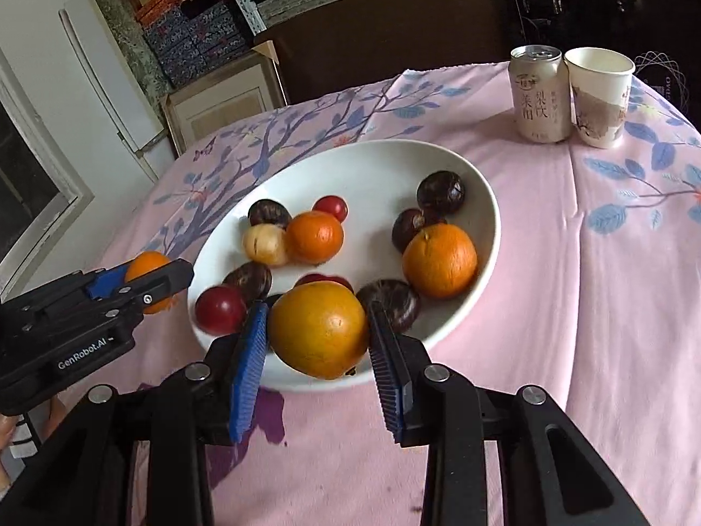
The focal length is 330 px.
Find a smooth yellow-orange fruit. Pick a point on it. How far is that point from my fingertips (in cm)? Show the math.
Where the fingertips would meet: pixel (321, 318), depth ≈ 12.9 cm
Smooth yellow-orange fruit: pixel (317, 324), depth ≈ 10.7 cm
Forward = object depth - fingertip depth = 10.7 - 12.9 = -2.2 cm
Right of the fingertips ≈ -0.1 cm
Down from the fingertips ≈ -0.4 cm
Distance = √(forward² + right² + down²) = √((-2.2)² + (-0.1)² + (-0.4)²) = 2.2 cm
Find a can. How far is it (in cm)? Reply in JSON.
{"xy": [537, 68], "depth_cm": 22.6}
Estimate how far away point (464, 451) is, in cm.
4.7
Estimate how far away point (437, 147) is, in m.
0.28
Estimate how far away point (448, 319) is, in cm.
16.0
